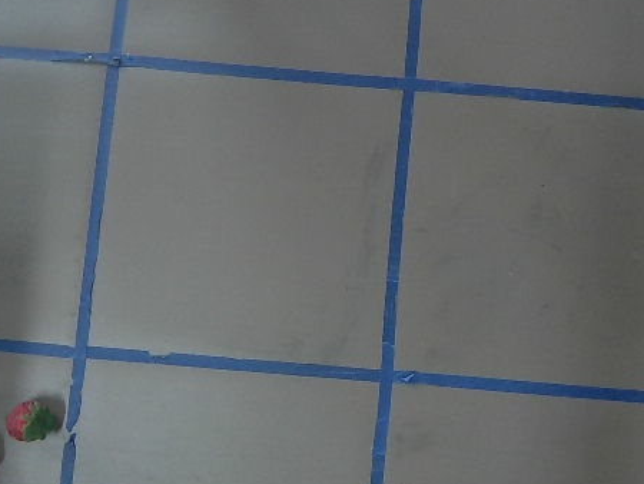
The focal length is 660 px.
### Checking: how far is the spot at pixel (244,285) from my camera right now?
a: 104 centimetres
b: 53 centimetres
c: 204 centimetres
b

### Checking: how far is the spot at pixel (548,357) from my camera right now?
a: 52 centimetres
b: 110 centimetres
a

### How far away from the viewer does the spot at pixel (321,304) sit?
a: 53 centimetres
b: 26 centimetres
a

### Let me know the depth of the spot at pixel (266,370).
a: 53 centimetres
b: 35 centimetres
a

